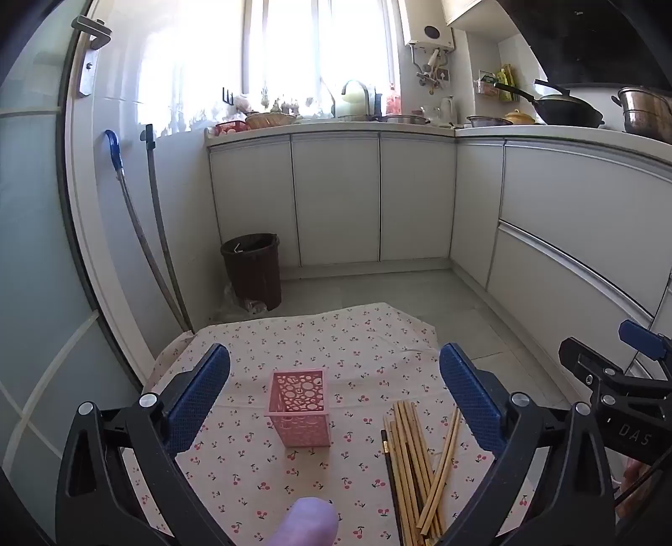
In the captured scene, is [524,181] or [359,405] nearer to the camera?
[359,405]

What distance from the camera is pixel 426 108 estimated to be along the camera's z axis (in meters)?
1.306

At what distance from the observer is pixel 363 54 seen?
1.329m

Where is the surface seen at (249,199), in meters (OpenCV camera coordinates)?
(-0.407, -0.351, 1.138)

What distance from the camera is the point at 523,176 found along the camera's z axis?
67.3 centimetres

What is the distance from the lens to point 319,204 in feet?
3.859

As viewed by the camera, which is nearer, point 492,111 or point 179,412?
point 179,412

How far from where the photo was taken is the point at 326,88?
1435 millimetres

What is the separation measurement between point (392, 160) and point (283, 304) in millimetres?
836

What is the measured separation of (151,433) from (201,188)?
1.159m

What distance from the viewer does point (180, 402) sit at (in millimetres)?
66

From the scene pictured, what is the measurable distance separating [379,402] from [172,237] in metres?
0.809

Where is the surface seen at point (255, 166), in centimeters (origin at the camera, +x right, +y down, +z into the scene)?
(-36.5, -49.1, 107.5)

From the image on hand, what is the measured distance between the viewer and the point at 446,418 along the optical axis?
13.27 inches

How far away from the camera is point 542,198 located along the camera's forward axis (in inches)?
23.56

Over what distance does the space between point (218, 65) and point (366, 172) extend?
3.443ft

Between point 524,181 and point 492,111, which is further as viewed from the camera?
point 492,111

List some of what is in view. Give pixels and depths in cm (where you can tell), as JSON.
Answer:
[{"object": "cherry-print cloth", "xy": [319, 332], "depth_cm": 55.3}, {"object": "dark waste bin", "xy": [253, 271], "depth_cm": 99.5}, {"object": "pink perforated utensil holder", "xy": [299, 411]}]
